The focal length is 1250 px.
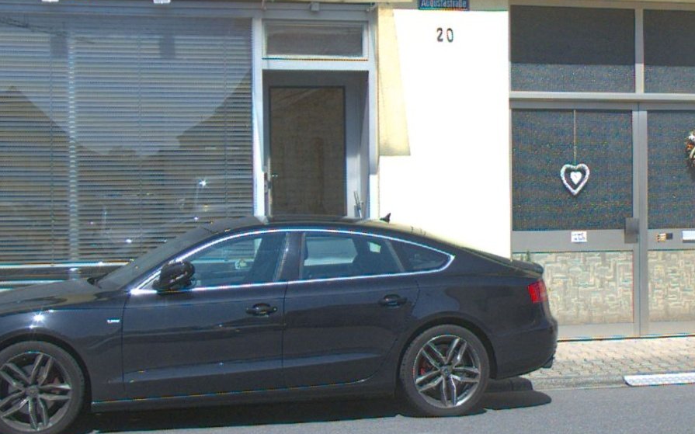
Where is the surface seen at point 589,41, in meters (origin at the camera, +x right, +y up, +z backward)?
(2.41, 1.67, -12.38)

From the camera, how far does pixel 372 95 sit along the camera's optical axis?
38.7 ft

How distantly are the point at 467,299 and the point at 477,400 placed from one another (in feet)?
2.24

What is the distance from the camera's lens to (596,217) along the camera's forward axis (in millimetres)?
12414

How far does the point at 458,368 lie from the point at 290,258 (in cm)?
140

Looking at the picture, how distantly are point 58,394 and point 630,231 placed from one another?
20.6ft

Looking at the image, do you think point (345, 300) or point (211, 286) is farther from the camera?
point (211, 286)

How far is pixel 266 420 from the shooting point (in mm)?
9049

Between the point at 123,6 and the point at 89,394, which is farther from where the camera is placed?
the point at 123,6

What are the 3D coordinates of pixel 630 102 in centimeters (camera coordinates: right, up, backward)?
(285, 110, -1245)

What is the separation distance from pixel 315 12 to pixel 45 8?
237cm

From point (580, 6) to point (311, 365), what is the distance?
5.40 meters

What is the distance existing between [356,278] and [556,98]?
425 cm

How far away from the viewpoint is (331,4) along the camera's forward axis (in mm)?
11607

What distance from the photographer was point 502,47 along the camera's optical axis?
1191 cm

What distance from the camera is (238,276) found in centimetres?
1023

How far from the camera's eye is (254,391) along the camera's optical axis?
28.1 feet

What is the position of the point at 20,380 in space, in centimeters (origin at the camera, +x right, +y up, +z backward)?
(-212, -102, -839)

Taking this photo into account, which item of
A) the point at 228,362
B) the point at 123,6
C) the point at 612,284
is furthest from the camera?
the point at 612,284

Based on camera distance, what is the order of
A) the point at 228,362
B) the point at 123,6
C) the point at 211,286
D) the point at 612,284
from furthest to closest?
the point at 612,284
the point at 123,6
the point at 211,286
the point at 228,362

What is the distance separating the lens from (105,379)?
8347 millimetres

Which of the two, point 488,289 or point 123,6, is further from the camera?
point 123,6

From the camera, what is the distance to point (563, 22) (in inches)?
484
